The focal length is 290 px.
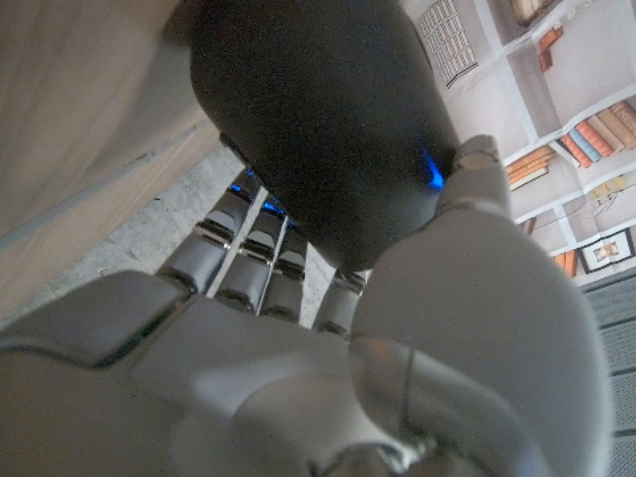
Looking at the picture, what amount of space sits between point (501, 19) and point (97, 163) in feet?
2.24

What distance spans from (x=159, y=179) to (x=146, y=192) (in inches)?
0.87

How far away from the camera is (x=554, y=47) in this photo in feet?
1.80

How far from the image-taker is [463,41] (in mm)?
571

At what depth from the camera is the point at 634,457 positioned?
3.198ft

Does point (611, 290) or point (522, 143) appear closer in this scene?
point (522, 143)

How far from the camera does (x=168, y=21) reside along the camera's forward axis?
100 millimetres

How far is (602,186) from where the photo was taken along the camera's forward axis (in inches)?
25.69

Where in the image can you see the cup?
(318, 121)

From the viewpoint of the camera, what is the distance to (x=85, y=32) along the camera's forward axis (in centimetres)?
7.6

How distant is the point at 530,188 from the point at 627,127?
0.19m

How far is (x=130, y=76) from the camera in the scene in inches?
4.34

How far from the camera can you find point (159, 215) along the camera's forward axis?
0.50m

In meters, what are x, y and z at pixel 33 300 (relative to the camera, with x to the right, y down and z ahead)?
(-0.301, 0.061, 0.327)

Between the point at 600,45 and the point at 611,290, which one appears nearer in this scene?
the point at 600,45

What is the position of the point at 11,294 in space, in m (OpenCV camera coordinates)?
(-0.244, 0.042, 0.246)

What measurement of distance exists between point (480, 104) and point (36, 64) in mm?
721

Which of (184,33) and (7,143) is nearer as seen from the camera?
(7,143)
